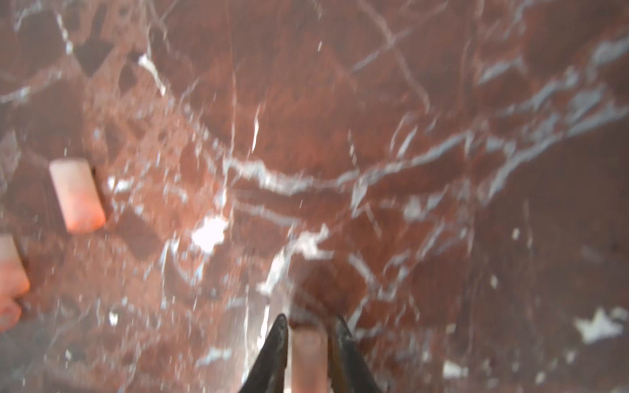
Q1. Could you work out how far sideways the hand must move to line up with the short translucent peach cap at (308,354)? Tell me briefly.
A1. From here, 0.002 meters to the right.

